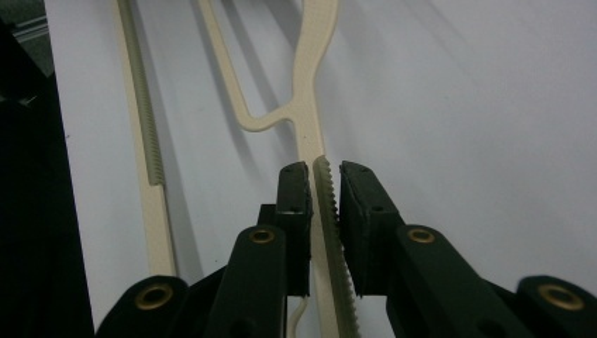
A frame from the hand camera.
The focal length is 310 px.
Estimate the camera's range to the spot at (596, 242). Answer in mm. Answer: Looks like 131 mm.
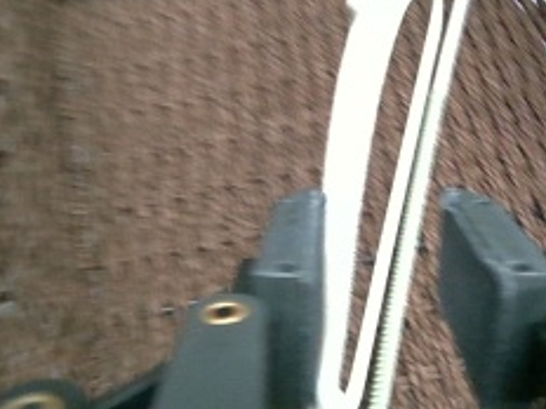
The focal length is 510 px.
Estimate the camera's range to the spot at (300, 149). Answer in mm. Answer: Looks like 239 mm.
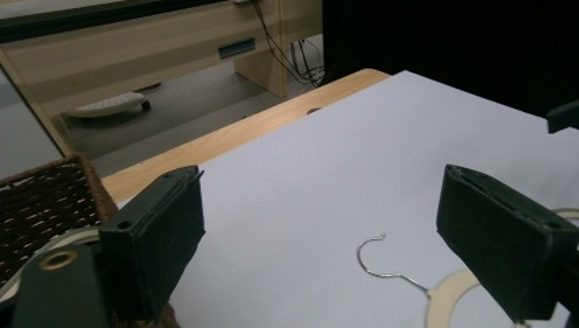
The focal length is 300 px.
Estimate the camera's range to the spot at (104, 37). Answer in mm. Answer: Looks like 1151 mm.
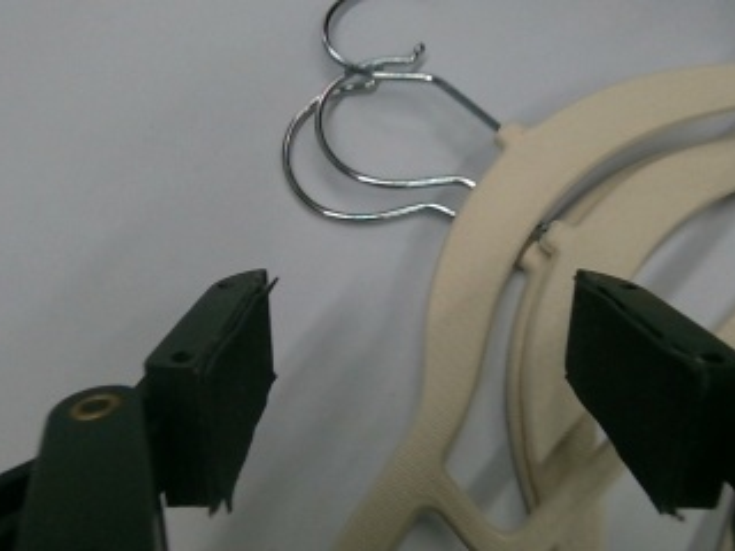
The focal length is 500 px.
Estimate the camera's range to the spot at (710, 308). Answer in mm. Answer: Looks like 131 mm.
